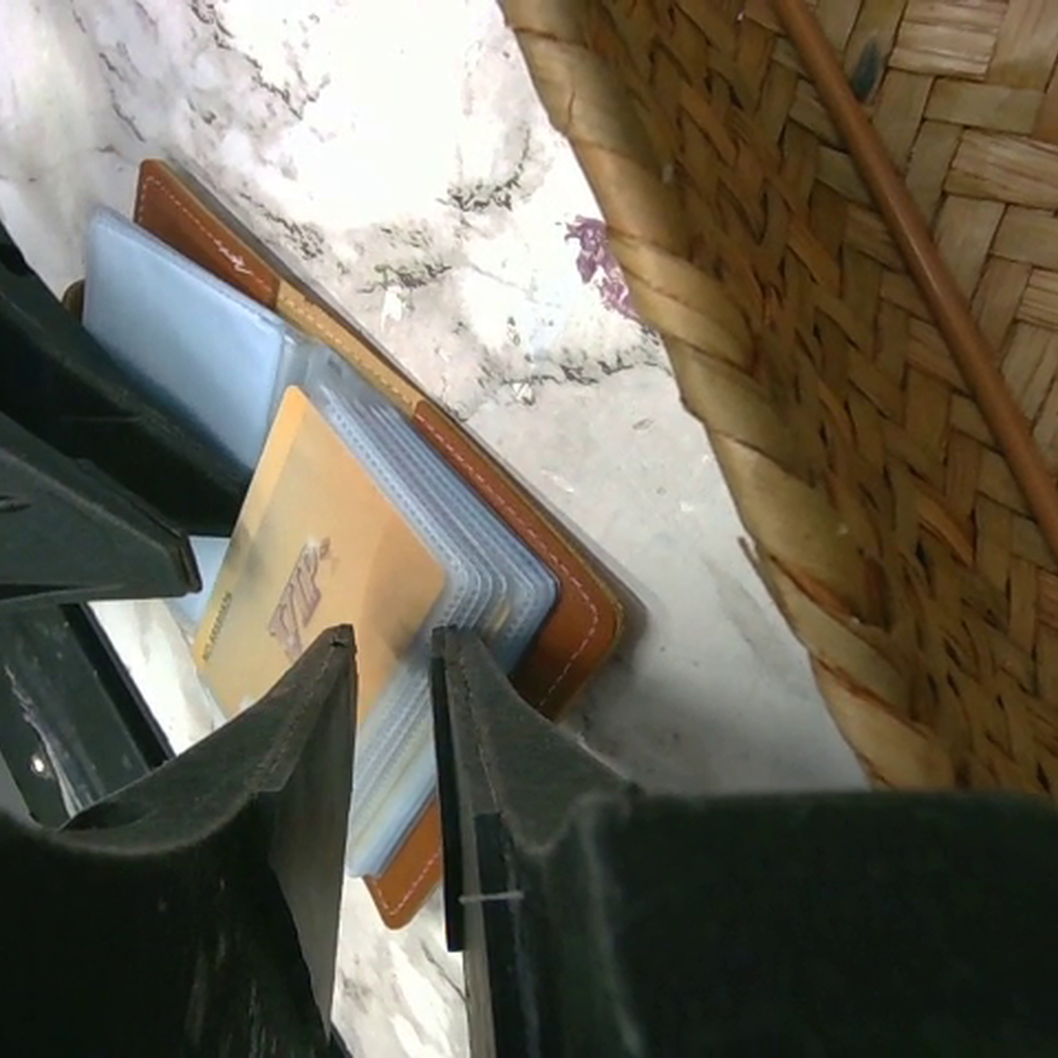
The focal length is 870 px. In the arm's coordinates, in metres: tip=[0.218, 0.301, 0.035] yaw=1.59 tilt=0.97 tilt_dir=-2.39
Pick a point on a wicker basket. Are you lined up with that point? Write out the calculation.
Wicker basket: at (898, 347)
Spot straight below the gripper: (418, 641)
Gap right in the picture: about 0.073 m
Gap up in the picture: about 0.050 m
Picture right, in the arm's axes = (cos(yaw), sin(yaw)) = (cos(1.59), sin(1.59)) = (-0.019, 1.000)
Picture up, in the arm's axes = (-sin(yaw), cos(yaw)) = (-1.000, -0.019)
Move = gap right * picture right + gap up * picture up = 0.073 * (-0.019, 1.000) + 0.050 * (-1.000, -0.019) = (-0.051, 0.072) m
Target = tip + move = (0.218, 0.301) + (-0.051, 0.072) = (0.167, 0.373) m
Distance to move = sqrt((-0.051)^2 + 0.072^2) = 0.088 m
Lined up (within 0.02 m)? 0.088 >= 0.02, so no
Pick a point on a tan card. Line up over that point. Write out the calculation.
Tan card: at (325, 552)
Spot straight below the gripper: (418, 641)
Gap right in the picture: about -0.026 m
Gap up in the picture: about 0.011 m
Picture right, in the arm's axes = (cos(yaw), sin(yaw)) = (cos(1.59), sin(1.59)) = (-0.019, 1.000)
Picture up, in the arm's axes = (-sin(yaw), cos(yaw)) = (-1.000, -0.019)
Move = gap right * picture right + gap up * picture up = -0.026 * (-0.019, 1.000) + 0.011 * (-1.000, -0.019) = (-0.011, -0.026) m
Target = tip + move = (0.218, 0.301) + (-0.011, -0.026) = (0.207, 0.275) m
Distance to move = sqrt((-0.011)^2 + (-0.026)^2) = 0.028 m
Lined up before moving (within 0.02 m)? 0.028 >= 0.02, so no
